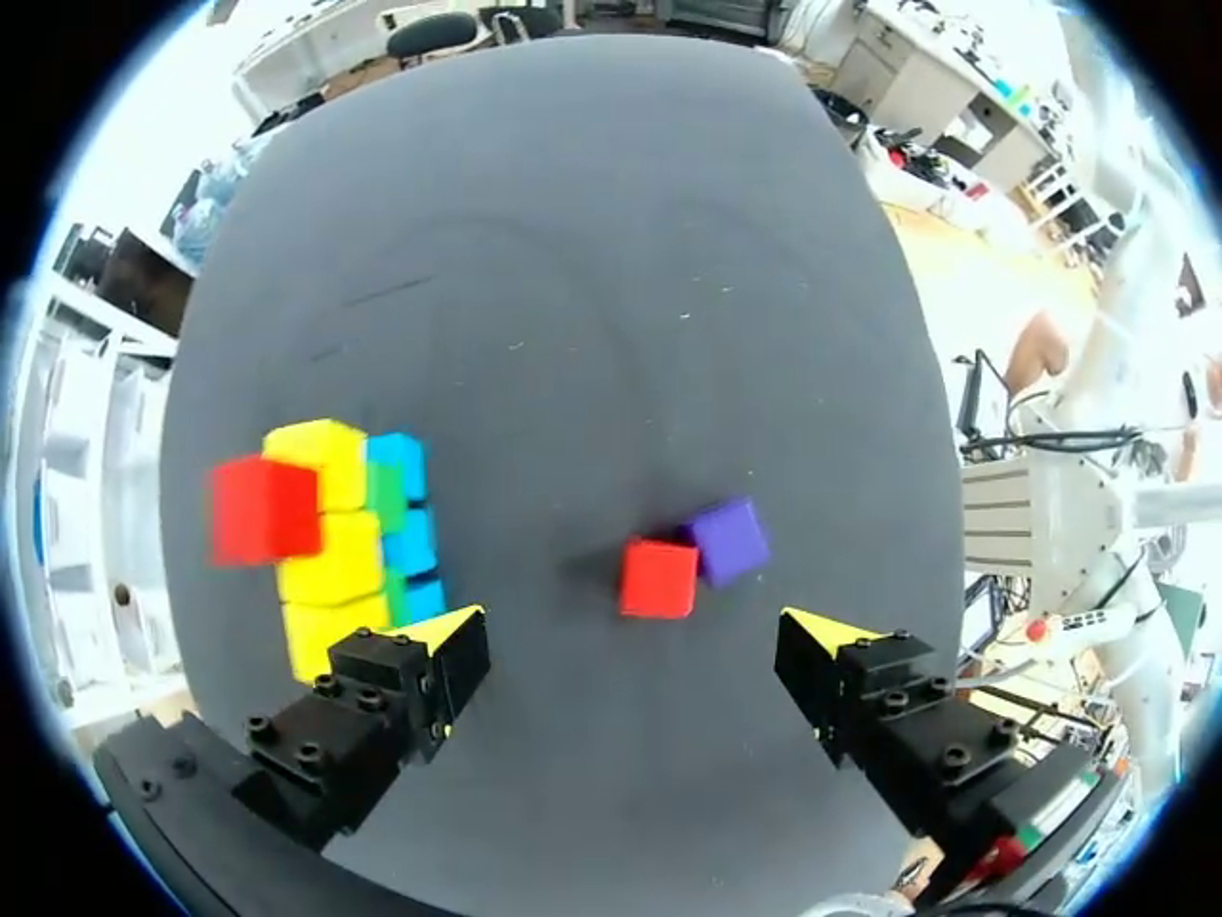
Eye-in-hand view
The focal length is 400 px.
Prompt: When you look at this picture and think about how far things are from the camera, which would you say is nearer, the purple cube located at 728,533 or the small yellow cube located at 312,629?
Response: the small yellow cube

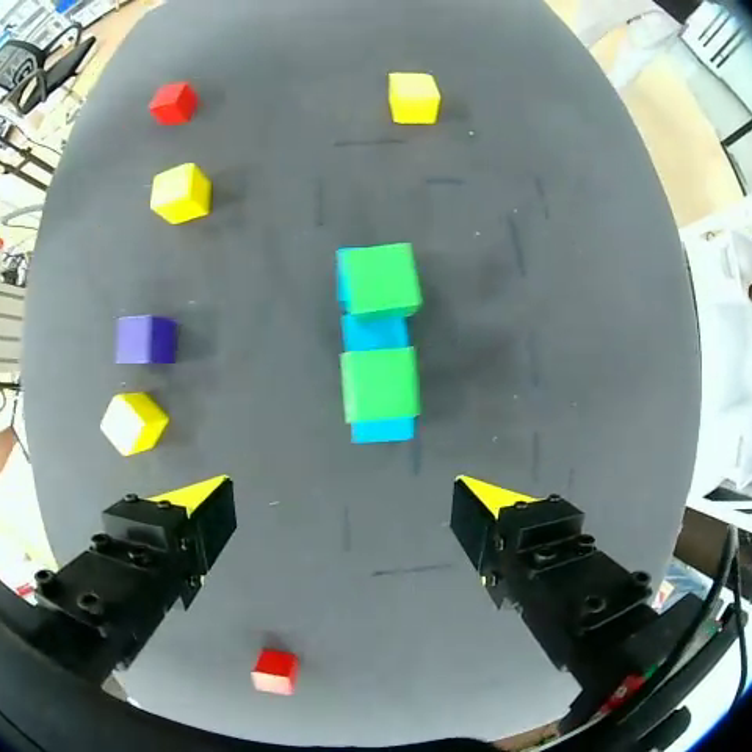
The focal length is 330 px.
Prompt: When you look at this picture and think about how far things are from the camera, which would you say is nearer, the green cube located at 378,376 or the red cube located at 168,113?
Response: the green cube

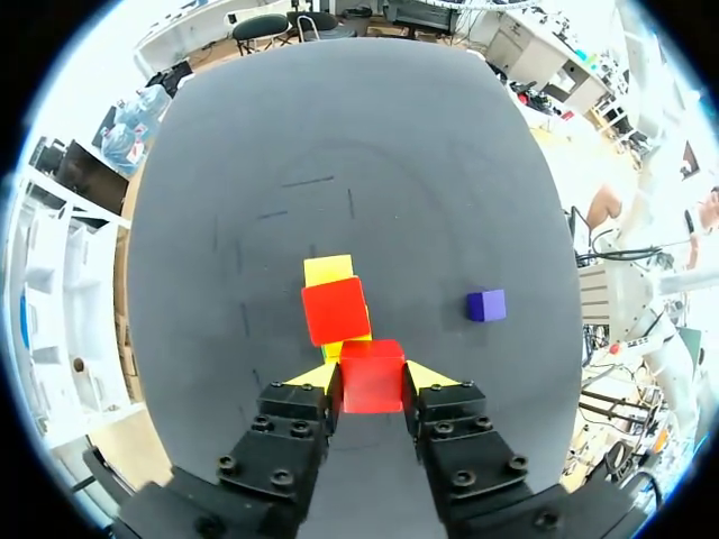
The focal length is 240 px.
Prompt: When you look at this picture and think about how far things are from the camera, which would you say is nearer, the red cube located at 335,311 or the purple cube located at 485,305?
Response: the red cube

